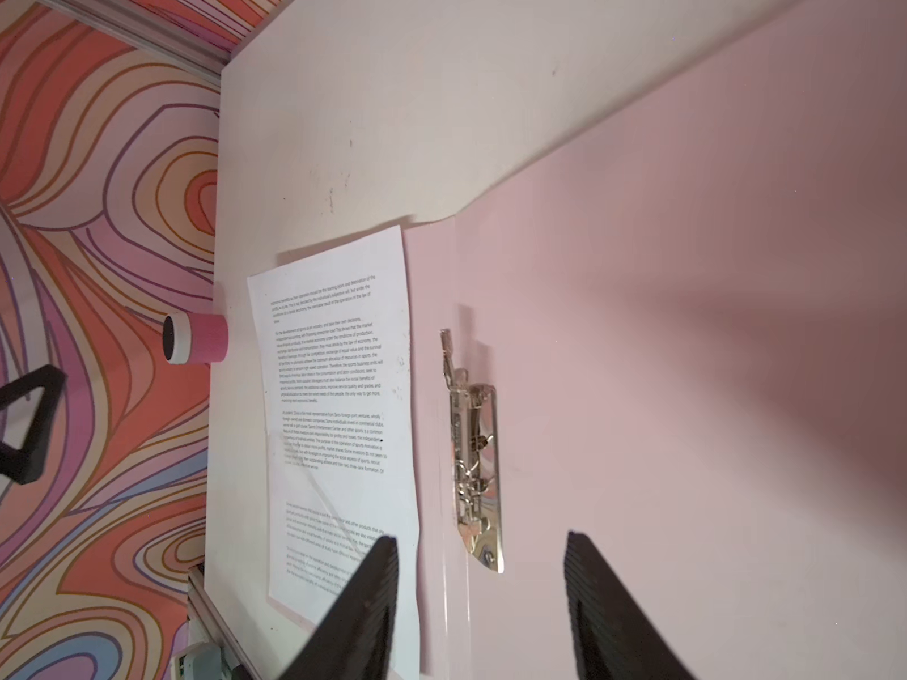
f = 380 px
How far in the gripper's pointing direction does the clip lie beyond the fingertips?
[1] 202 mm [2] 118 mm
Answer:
2
